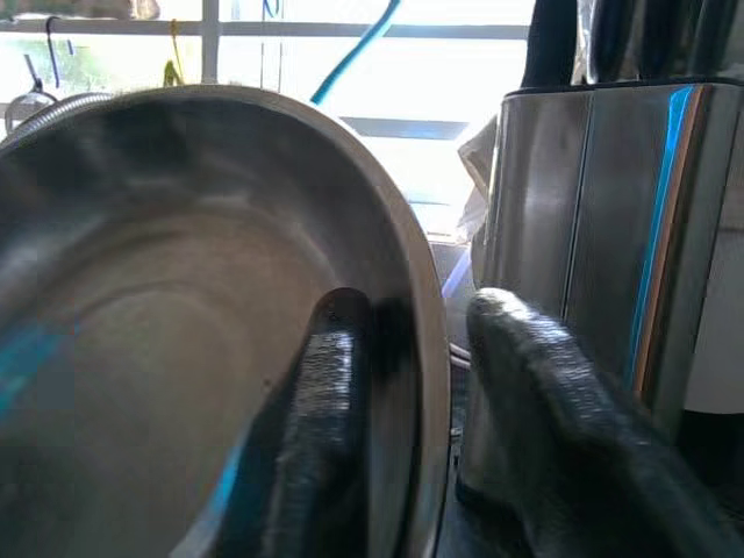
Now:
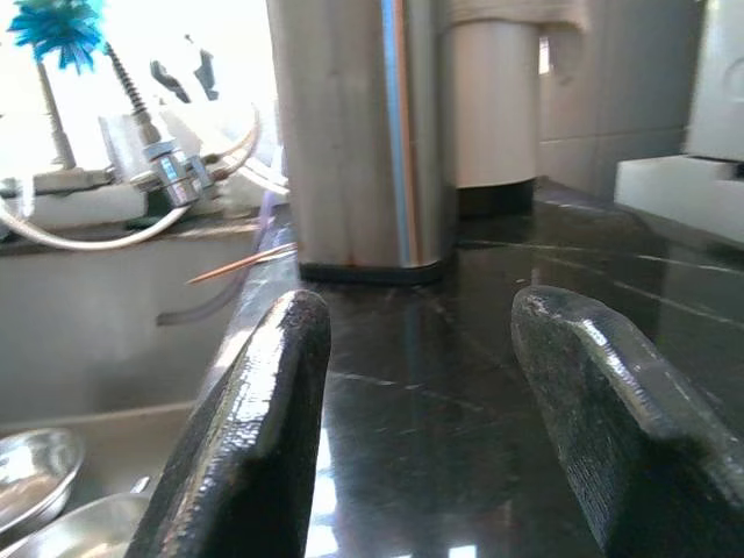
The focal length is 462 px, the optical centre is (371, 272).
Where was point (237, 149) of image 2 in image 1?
hidden
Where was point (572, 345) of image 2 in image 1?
on the gripper
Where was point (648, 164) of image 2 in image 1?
out of view
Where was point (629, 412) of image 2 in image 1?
on the gripper
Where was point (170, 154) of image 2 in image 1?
hidden
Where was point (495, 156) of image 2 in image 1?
[708, 379]
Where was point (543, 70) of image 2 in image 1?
out of view
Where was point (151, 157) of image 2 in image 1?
hidden
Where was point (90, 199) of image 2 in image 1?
hidden
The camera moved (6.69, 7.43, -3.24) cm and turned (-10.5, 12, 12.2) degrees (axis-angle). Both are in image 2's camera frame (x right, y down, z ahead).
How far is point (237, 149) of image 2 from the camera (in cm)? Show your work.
Same point in image 1: hidden, so can't triangulate
Depth by eye ≈ 40.6 cm
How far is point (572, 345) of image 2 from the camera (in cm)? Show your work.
Same point in image 1: it moves with the camera, so can't triangulate
Depth by eye ≈ 7.3 cm
